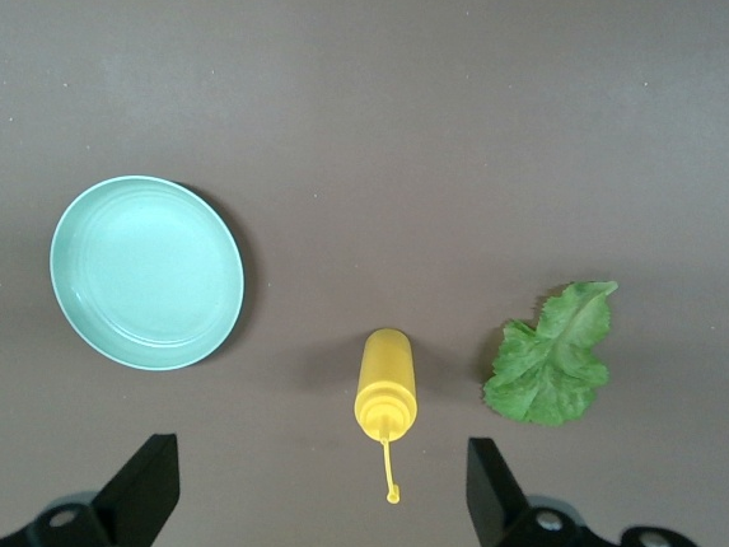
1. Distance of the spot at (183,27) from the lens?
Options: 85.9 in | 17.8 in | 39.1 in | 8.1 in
17.8 in
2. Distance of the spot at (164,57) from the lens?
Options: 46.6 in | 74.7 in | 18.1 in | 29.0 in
18.1 in
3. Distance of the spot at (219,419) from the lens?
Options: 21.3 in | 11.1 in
21.3 in
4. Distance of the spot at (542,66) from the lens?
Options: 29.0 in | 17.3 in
17.3 in
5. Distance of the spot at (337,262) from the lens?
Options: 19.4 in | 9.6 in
19.4 in
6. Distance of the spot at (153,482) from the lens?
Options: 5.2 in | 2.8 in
5.2 in
